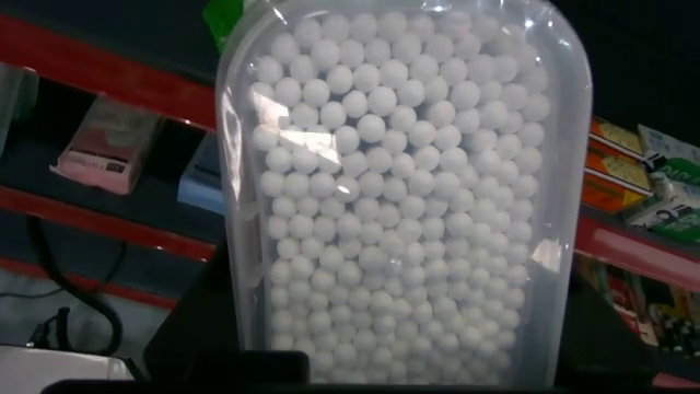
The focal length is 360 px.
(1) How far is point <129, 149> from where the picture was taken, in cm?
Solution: 64.0 centimetres
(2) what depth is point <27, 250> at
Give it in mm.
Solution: 876 millimetres
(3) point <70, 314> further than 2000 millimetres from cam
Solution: nope
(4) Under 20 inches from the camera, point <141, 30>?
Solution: yep
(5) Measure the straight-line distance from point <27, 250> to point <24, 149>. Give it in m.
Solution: 0.399 metres
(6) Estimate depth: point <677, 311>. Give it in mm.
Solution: 868 millimetres
